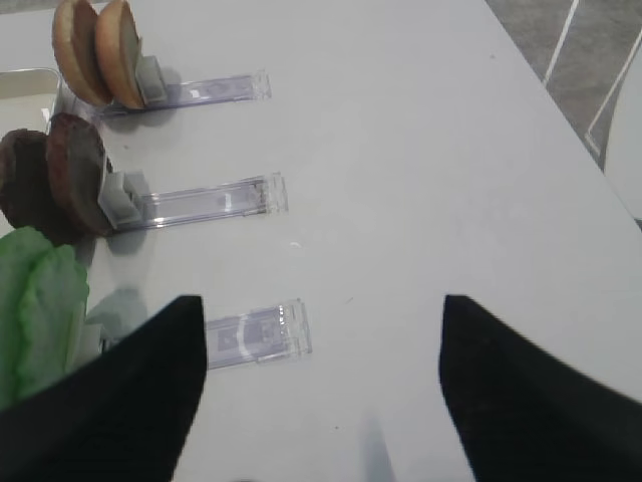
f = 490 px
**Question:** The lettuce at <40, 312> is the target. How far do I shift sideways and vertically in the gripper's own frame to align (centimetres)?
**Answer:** 13 cm to the left and 5 cm down

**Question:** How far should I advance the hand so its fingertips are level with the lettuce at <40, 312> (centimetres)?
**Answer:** About 9 cm

